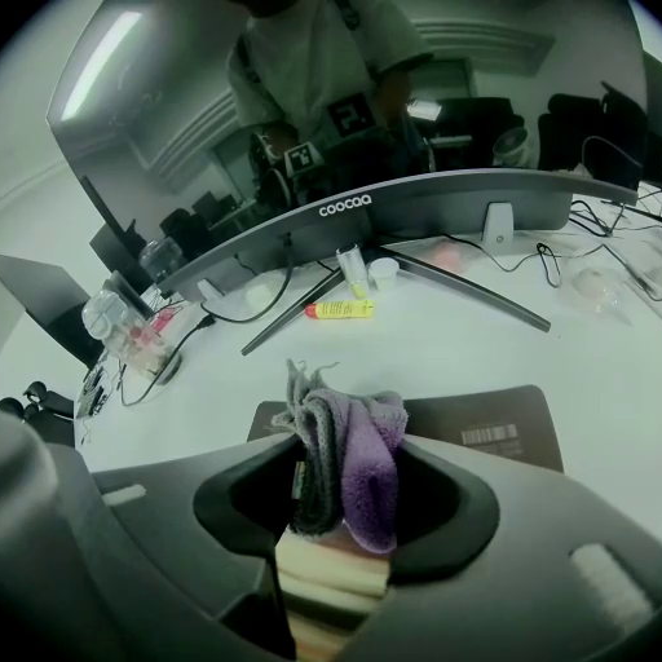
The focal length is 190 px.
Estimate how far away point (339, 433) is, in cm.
8.5
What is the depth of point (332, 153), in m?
0.115
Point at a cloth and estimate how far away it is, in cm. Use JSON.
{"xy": [352, 435], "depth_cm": 8.4}
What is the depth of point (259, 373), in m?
0.209
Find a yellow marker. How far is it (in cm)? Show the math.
Pixel: (332, 309)
Opposite edges: (305, 311), (372, 308)
Apparent span = √((372 - 305)² + (311 - 308)²) = 67 px
Physical span ≈ 7.9 cm
Distance = focal length · physical span / apparent span = 190 · 7.9 / 67 = 22.4 cm
